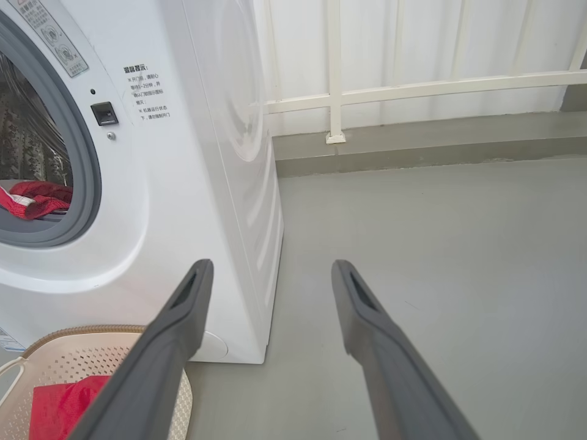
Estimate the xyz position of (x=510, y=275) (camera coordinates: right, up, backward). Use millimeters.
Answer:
(420, -109, -619)

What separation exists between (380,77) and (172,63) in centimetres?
92.5

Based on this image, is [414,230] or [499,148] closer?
[414,230]

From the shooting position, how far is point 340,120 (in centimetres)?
113.2

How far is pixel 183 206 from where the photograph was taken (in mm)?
311

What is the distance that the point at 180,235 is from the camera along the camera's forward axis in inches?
13.15

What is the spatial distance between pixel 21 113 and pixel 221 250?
1.712 ft

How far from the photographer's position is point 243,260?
40.5 cm

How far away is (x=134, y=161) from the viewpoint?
11.63 inches

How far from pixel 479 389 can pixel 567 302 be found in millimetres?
251

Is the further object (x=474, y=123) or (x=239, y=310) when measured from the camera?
(x=474, y=123)

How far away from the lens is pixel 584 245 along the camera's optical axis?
2.141ft

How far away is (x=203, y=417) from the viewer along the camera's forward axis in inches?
17.97

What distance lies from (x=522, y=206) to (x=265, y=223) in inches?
25.43

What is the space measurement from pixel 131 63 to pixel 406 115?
106.8 cm

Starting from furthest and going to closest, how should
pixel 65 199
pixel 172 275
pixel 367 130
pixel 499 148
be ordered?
pixel 367 130 > pixel 499 148 > pixel 65 199 > pixel 172 275

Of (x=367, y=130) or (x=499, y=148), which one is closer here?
(x=499, y=148)

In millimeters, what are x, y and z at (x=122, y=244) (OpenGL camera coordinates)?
(-218, -31, -364)

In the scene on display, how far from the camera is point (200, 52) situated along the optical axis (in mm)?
278

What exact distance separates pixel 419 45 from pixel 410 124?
256 millimetres

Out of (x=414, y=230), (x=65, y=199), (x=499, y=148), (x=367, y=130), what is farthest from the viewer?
(x=367, y=130)

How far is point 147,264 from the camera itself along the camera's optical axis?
365 millimetres

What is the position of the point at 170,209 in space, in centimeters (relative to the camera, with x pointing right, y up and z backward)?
(-13.2, 1.2, -31.3)
